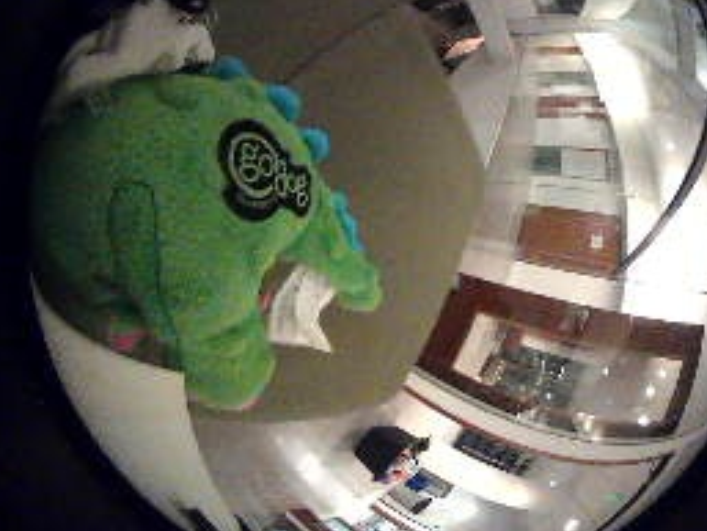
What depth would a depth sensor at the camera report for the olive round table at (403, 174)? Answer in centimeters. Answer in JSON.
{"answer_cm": 30.3}
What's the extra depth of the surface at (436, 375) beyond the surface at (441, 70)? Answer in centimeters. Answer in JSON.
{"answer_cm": 103.8}
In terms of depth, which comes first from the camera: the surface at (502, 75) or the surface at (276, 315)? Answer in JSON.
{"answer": "surface at (276, 315)"}
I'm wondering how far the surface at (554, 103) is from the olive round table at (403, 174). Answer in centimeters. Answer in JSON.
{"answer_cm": 530.2}
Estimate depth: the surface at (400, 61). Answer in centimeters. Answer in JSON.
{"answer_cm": 22.1}
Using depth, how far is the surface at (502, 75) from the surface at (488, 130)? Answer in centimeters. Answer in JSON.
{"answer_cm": 173.1}
